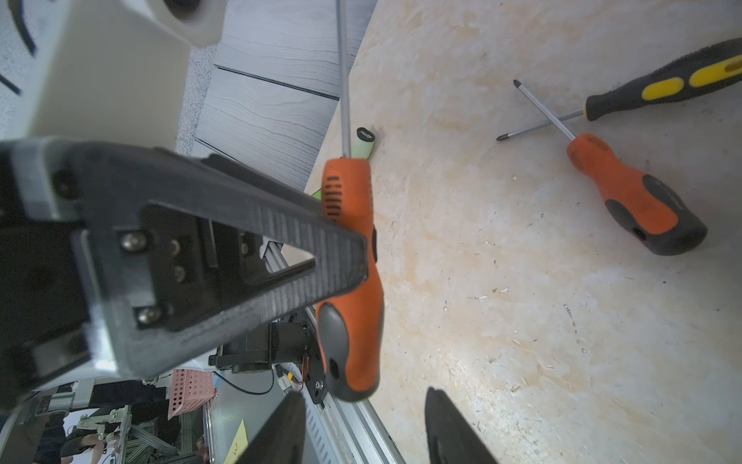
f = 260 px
The yellow-dotted black screwdriver at column 668, row 91, left or right of the fingertips, and how much? About 202 millimetres to the right.
how far forward along the approach axis is the yellow-dotted black screwdriver at column 668, row 91 relative to the finger tips Estimated 139 millimetres.
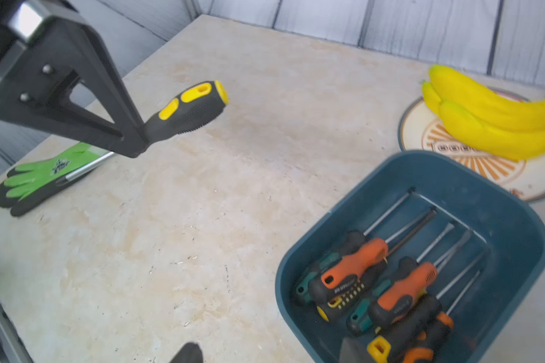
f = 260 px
The orange-handled screwdriver at column 394, row 303, left or right of the fingertips, and how much? About 109 millimetres to the right.
how far forward along the approach axis is the dark teal storage box at column 473, row 202 relative to the finger tips Estimated 193 millimetres.
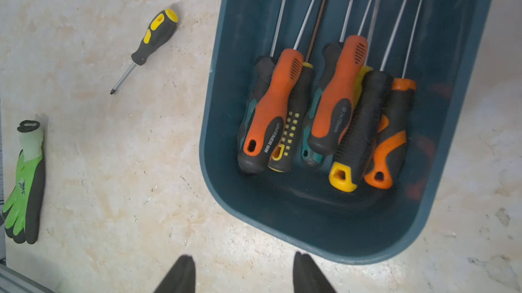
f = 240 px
The orange-handled screwdriver at column 269, row 116, left or right of the fingertips, and how much? About 18 millimetres to the right.
how far forward along the approach axis is the orange-handled screwdriver at column 269, row 116 relative to the finger tips Estimated 110 millimetres.
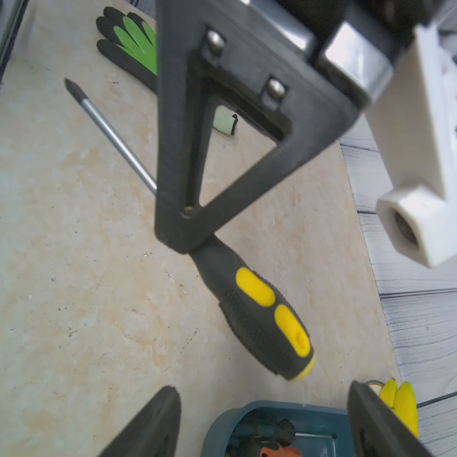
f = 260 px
how far forward along the approach axis is the black-and-yellow screwdriver at column 264, row 322 relative to the finger tips Estimated 15 millimetres.
